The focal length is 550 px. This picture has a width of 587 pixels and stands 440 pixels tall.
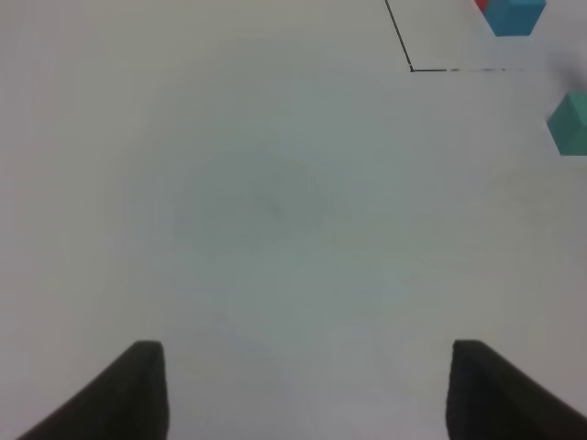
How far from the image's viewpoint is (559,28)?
604mm

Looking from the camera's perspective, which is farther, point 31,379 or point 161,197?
point 161,197

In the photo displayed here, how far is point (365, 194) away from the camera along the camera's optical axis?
44.8cm

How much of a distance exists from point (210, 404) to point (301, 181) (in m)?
0.19

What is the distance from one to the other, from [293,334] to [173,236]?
0.12 m

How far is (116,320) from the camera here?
366mm

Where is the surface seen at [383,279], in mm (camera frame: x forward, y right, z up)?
(404, 62, -40)

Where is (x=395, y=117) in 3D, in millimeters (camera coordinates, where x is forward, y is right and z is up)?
(502, 88, 95)

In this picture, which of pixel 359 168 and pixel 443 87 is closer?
pixel 359 168

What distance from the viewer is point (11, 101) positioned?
0.47 meters

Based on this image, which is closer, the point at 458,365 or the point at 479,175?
the point at 458,365

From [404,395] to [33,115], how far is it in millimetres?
363

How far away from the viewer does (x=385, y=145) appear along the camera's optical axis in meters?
0.48

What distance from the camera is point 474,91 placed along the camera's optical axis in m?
0.53

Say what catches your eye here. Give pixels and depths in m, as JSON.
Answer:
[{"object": "green block", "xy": [570, 121], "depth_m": 0.492}]

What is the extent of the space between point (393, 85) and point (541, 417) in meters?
0.47

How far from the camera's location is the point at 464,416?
113 mm

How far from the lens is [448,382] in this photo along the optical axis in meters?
0.36
